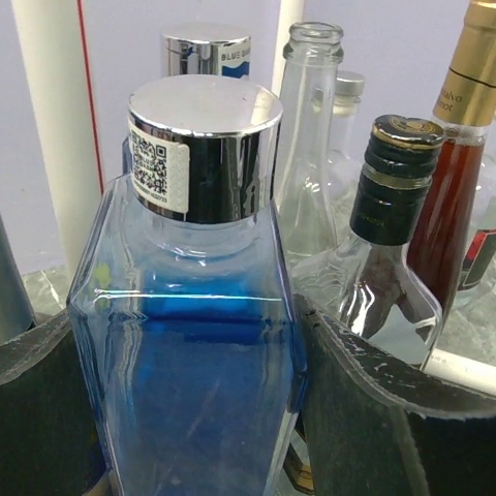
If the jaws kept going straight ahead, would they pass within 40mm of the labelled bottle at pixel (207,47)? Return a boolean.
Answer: false
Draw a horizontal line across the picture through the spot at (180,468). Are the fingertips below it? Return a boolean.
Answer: false
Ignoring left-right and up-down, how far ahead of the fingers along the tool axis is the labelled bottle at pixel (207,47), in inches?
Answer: 2.8
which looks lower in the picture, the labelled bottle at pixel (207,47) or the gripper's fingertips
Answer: the gripper's fingertips
